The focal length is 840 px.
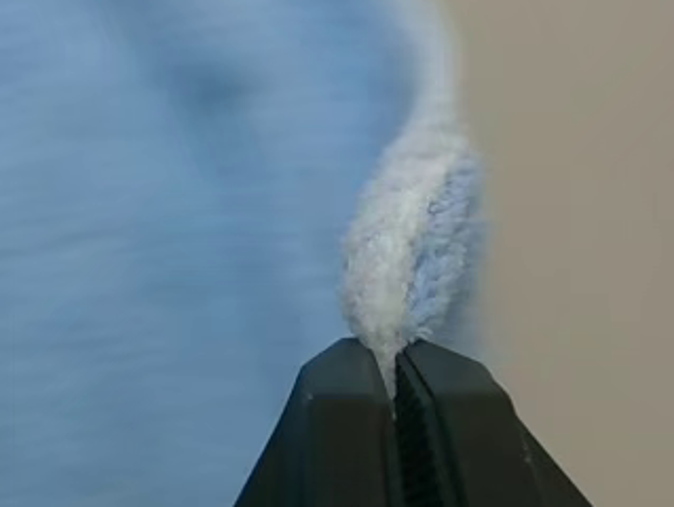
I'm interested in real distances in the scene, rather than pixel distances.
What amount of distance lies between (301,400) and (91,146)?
8.6 centimetres

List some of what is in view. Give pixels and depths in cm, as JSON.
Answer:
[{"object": "edging", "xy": [413, 241], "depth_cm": 10.2}]

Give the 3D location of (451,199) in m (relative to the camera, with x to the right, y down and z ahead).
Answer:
(0.015, -0.007, 0.109)

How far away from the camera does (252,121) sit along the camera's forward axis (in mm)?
153

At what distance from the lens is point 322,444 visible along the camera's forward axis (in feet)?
0.23

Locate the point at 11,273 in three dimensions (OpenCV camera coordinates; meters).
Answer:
(-0.051, 0.003, 0.128)

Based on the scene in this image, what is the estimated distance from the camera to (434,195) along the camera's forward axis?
0.11 metres

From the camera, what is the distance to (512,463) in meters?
0.07

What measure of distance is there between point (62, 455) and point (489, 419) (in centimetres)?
7.0

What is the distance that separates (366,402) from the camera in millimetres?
76

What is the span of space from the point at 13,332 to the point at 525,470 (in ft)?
0.28

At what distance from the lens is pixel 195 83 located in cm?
15.8

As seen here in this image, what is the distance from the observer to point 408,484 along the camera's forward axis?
0.08m

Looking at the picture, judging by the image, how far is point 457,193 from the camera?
0.363 feet
